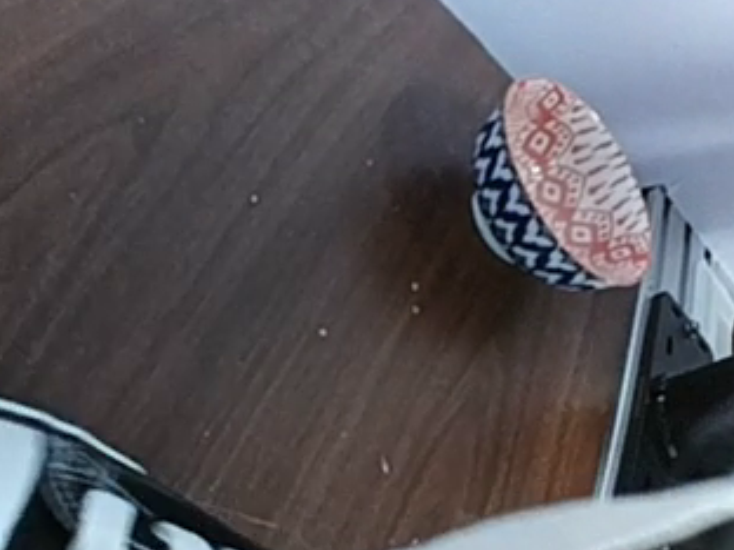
Input: Which of point column 518, row 210 and point column 132, row 69 is at the greater distance from the camera? Reply in plain English.
Output: Point column 518, row 210, it's more distant.
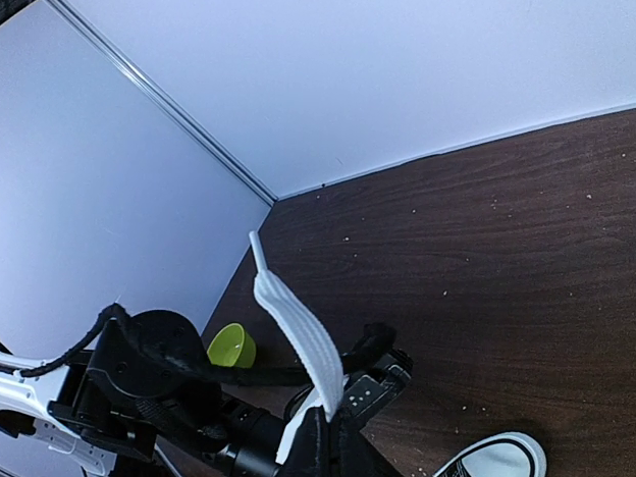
Input: Which of point column 411, row 82 and point column 175, row 190 is at the greater distance from the camera? Reply in plain English.
Output: Point column 175, row 190, it's more distant.
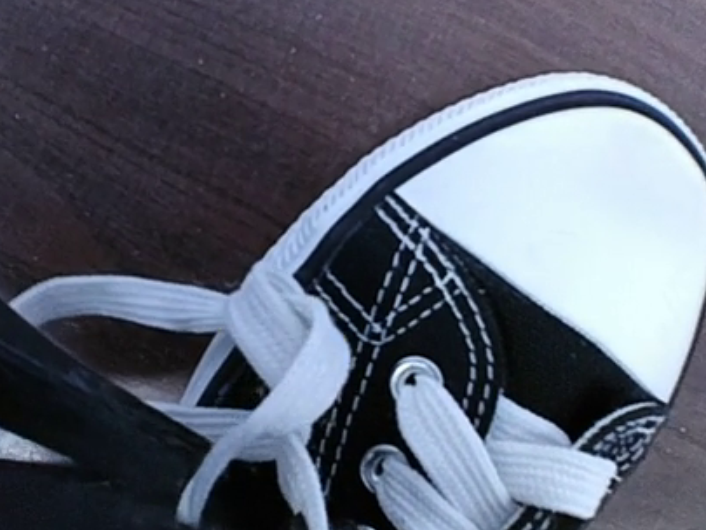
Input: Which of point column 609, row 428 and point column 694, row 107 is at the greater distance from the camera? Reply in plain English.
Output: Point column 694, row 107, it's more distant.
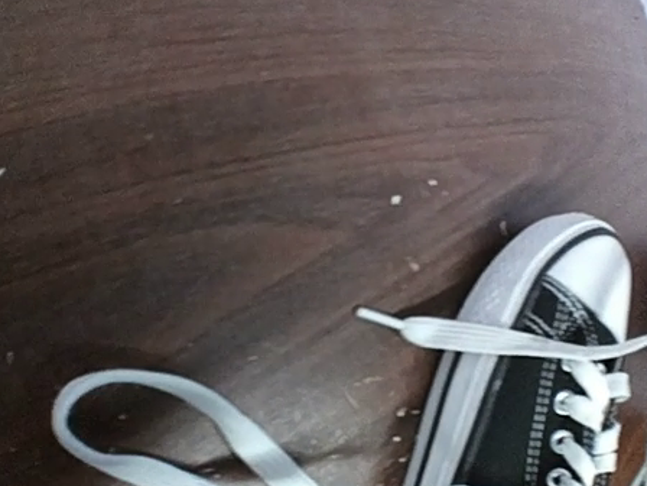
Input: Which of point column 405, row 242 and point column 38, row 149 is at the greater distance from the camera? Reply in plain English.
Output: Point column 405, row 242, it's more distant.
